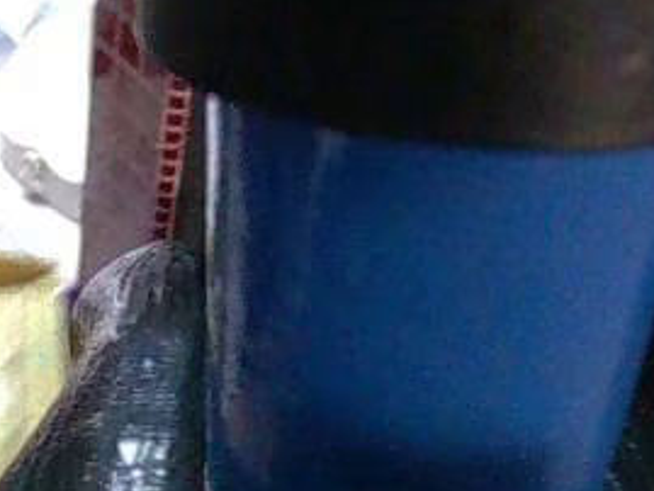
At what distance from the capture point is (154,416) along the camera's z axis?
0.061 metres

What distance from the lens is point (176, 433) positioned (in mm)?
61

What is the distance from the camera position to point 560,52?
0.053m

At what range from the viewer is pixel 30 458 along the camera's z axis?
0.216 feet

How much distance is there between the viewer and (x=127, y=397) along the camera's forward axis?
6.0 centimetres
